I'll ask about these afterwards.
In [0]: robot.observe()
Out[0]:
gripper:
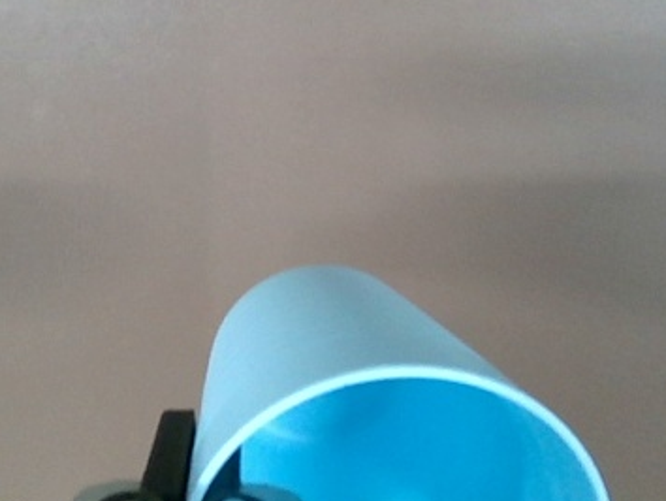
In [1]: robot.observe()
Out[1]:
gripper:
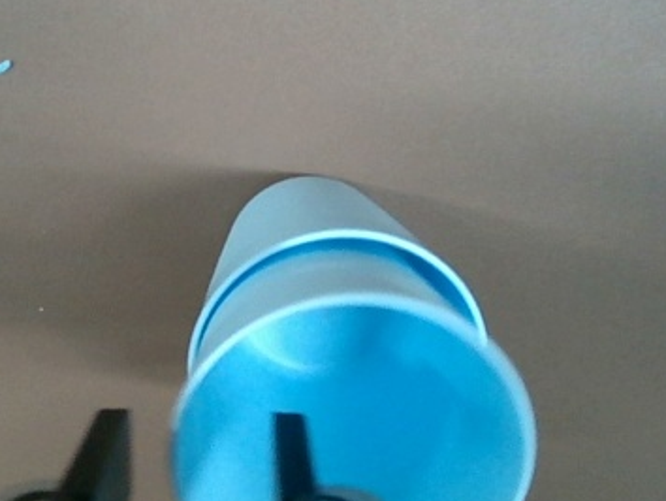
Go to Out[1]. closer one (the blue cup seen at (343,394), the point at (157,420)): The blue cup seen at (343,394)
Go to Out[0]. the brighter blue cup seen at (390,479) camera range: 8 inches
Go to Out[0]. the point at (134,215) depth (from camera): 16 inches
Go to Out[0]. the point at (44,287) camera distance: 17 inches
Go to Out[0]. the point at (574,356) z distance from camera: 18 inches
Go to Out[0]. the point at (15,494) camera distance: 19 inches
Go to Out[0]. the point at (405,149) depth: 16 inches
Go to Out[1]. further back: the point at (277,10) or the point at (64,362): The point at (64,362)
